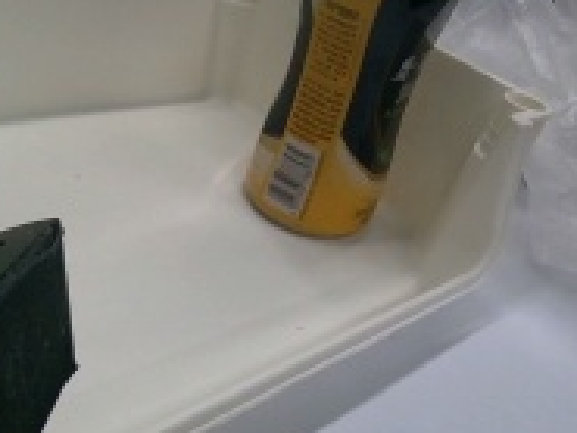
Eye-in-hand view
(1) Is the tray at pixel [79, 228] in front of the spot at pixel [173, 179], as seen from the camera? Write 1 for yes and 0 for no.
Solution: 1
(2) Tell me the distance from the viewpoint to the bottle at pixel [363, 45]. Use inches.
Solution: Close to 10.1 in.
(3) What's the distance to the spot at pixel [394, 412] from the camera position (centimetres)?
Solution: The spot at pixel [394, 412] sits about 22.5 cm away.
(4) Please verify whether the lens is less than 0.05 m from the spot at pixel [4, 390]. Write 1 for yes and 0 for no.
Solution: 0
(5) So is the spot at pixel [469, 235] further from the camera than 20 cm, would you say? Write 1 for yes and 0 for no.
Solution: 1
